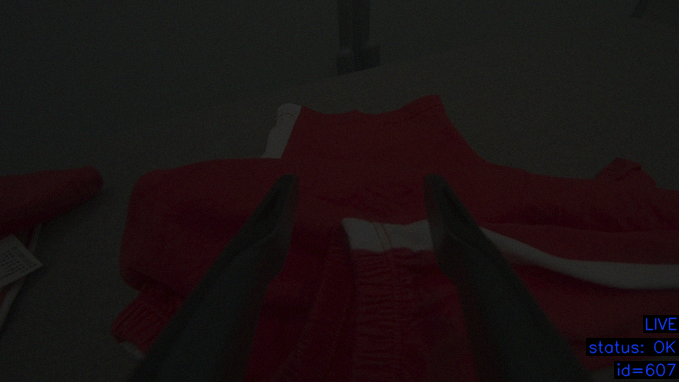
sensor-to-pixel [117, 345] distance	17.1cm.
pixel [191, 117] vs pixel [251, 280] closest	Pixel [251, 280].
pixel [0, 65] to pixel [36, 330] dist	50.8cm.
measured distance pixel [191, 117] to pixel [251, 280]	30.0cm.
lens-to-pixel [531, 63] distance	34.2cm.
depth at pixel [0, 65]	44.8cm.
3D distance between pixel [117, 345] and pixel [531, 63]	44.3cm.
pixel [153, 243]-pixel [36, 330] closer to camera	Pixel [153, 243].
